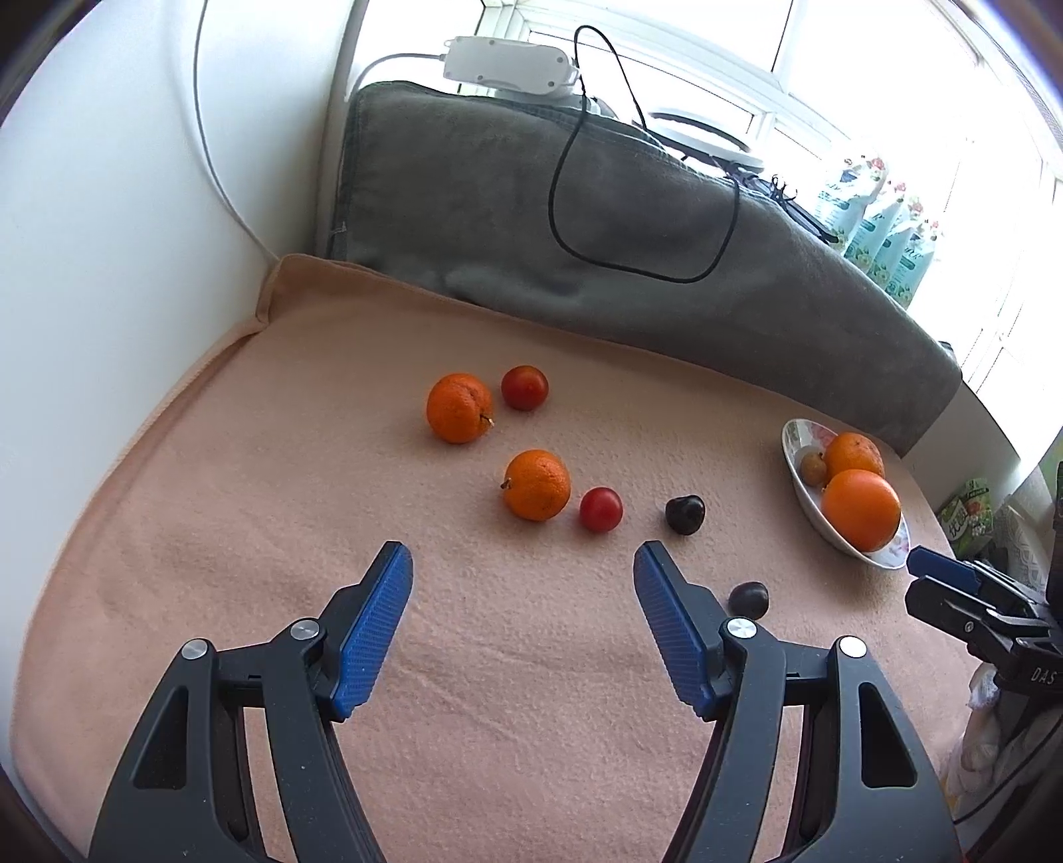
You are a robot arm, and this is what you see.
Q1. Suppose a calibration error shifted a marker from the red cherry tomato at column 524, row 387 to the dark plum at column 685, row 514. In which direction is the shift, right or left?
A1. right

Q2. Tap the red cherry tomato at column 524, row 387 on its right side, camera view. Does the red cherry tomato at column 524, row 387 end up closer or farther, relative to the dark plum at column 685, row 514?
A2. farther

